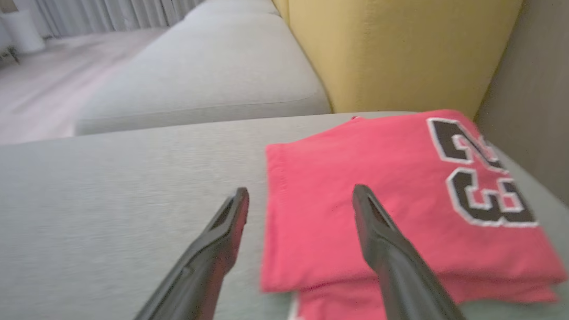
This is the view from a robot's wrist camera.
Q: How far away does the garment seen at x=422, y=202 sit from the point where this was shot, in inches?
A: 7.0
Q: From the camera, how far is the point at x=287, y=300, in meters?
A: 0.170
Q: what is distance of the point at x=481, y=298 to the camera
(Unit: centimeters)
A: 15.7
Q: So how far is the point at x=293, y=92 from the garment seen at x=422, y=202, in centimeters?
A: 44.0
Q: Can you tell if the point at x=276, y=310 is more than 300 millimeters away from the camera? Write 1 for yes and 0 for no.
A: 0
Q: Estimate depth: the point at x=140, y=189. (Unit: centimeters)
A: 26.4
